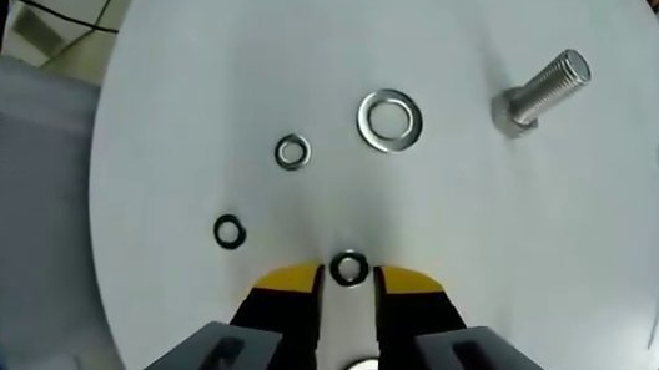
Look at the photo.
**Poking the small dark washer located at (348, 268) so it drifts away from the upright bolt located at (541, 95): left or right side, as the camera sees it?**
right

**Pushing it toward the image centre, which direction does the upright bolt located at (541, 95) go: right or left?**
left

